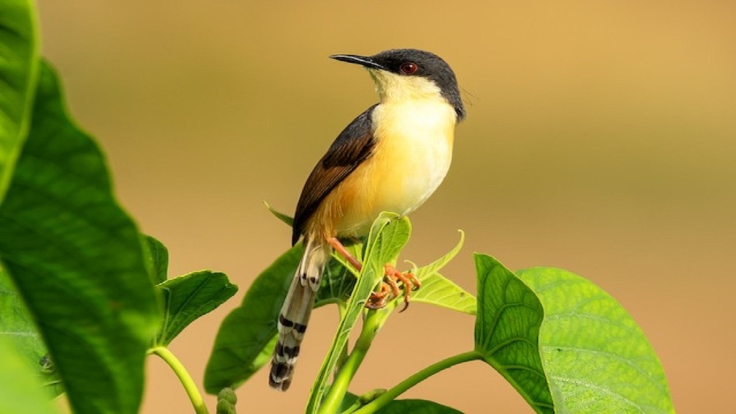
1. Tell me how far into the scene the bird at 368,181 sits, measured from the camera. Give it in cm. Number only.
46.6
